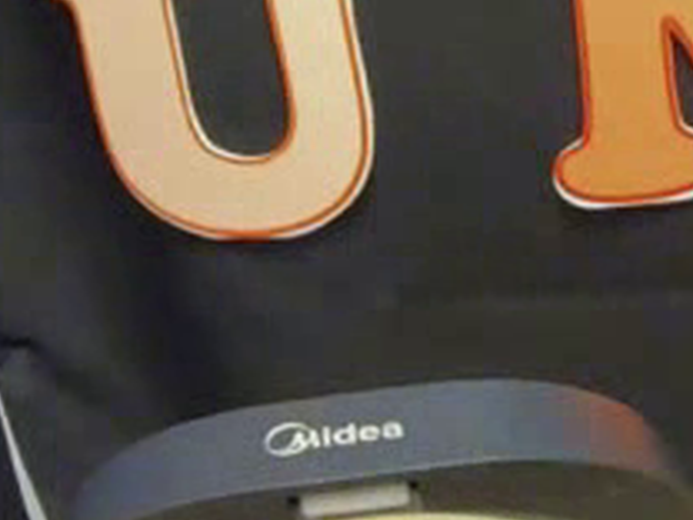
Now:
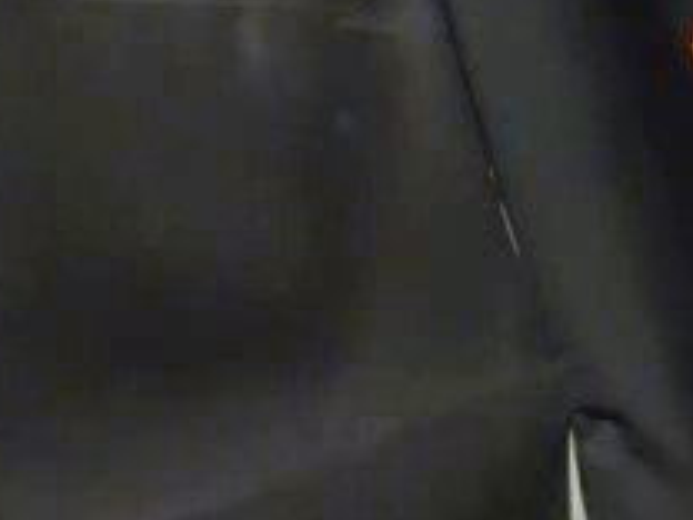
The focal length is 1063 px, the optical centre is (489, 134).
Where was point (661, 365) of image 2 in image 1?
[80, 288]
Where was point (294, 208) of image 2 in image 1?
out of view
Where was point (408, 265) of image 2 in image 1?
out of view
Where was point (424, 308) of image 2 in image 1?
out of view
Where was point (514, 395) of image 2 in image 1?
out of view
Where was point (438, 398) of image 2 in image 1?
out of view
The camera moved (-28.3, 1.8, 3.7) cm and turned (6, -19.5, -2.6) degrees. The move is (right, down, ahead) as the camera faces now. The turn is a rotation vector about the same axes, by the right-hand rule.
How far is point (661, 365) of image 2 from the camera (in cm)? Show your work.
Match in image 1: (80, 288)
Lens distortion: too large to triangulate
Depth: about 111.6 cm
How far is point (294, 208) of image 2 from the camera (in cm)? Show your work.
Match in image 1: out of view, so can't triangulate
Depth: about 83.9 cm
